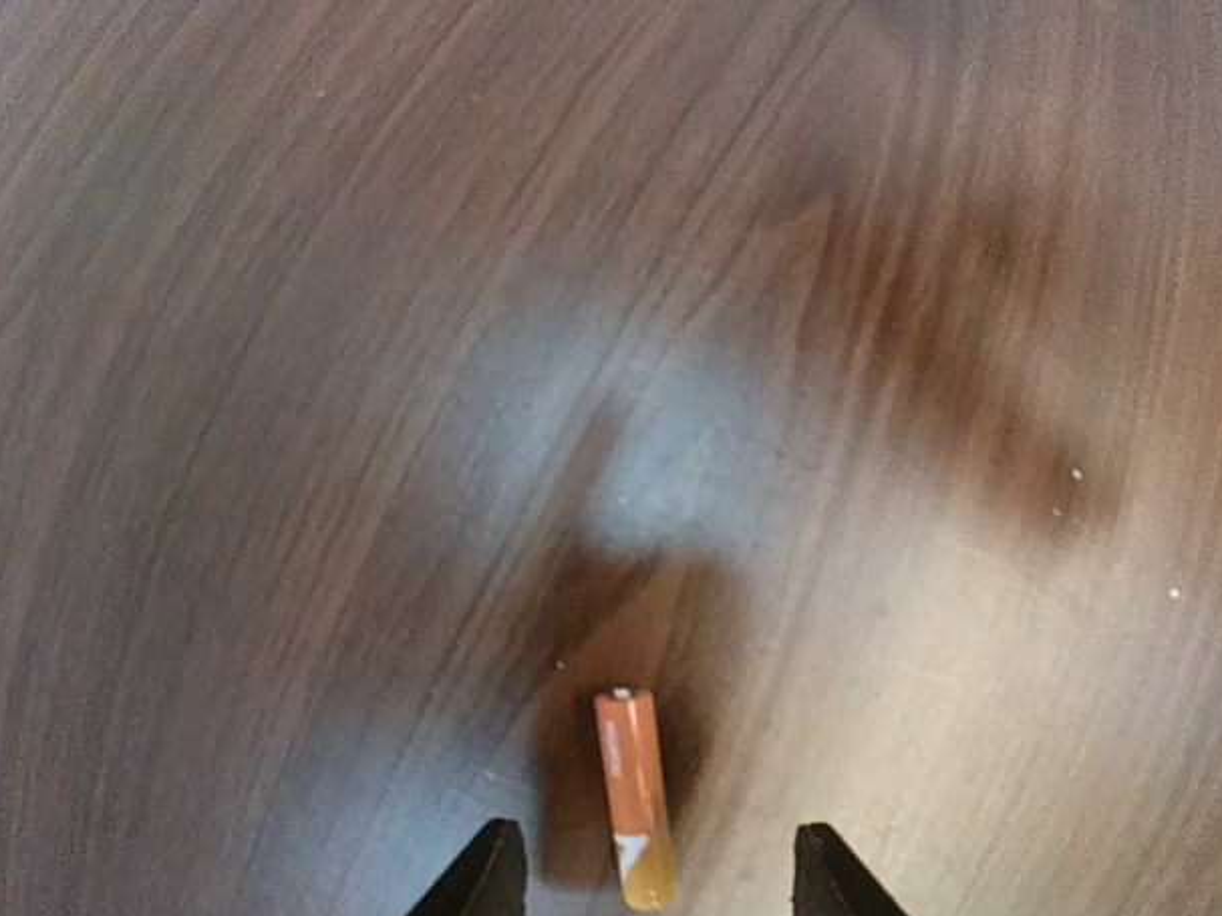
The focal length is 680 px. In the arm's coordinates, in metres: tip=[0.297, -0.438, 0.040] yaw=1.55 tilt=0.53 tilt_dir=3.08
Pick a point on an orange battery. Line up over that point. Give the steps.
Orange battery: pixel (627, 713)
Spot straight below the gripper: (655, 807)
Offset right in the image: about -0.004 m
Offset up in the image: about 0.018 m
Image right, in the arm's axes = (cos(yaw), sin(yaw)) = (cos(1.55), sin(1.55)) = (0.021, 1.000)
Image up, in the arm's axes = (-sin(yaw), cos(yaw)) = (-1.000, 0.021)
Move = offset right * image right + offset up * image up = -0.004 * (0.021, 1.000) + 0.018 * (-1.000, 0.021) = (-0.018, -0.004) m
New position = tip + move = (0.297, -0.438) + (-0.018, -0.004) = (0.279, -0.442) m
Length of the move = sqrt((-0.018)^2 + (-0.004)^2) = 0.018 m
Lined up before moving (within 0.02 m)? 0.018 < 0.02, so yes
